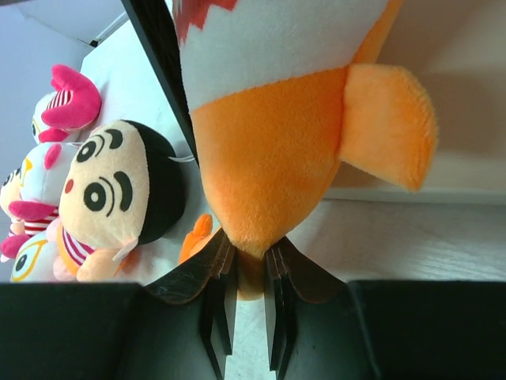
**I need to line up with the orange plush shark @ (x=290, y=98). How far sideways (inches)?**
right: 0.6

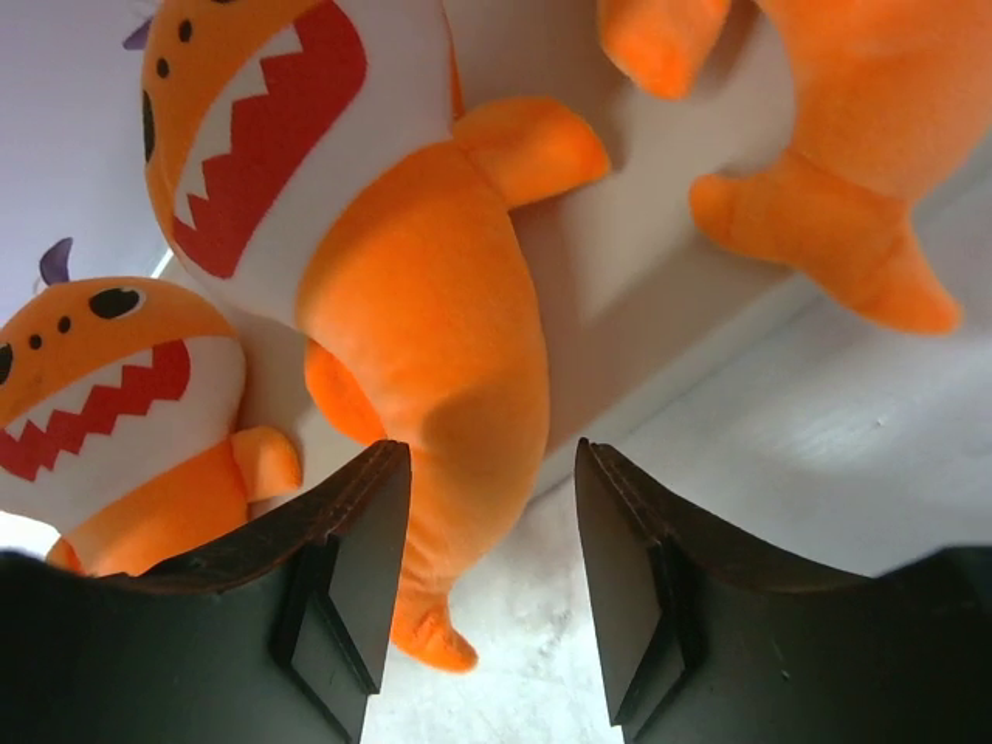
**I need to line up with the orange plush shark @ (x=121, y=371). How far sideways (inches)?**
left: 5.8

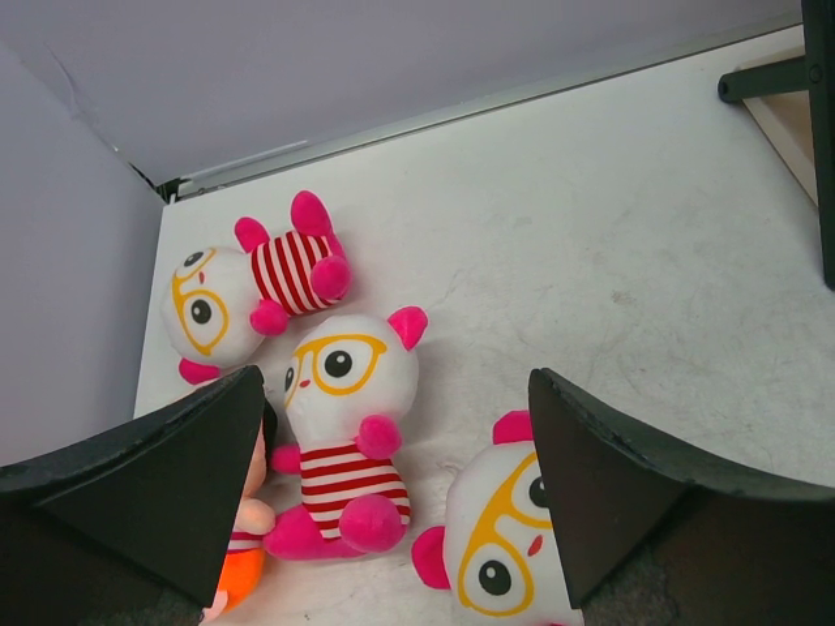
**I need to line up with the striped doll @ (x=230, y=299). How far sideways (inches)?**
left: 6.3

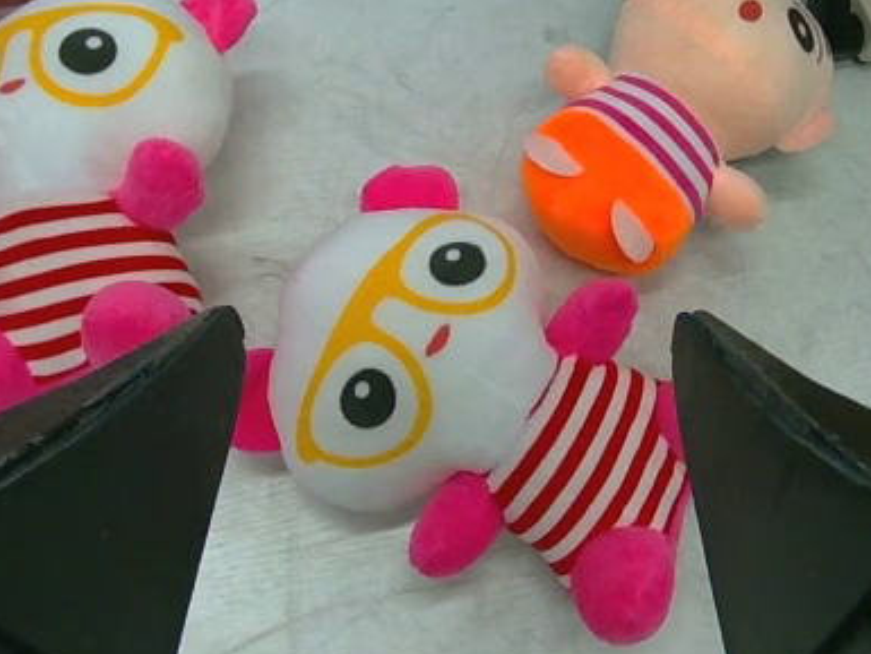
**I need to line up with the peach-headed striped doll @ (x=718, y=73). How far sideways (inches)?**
right: 4.0

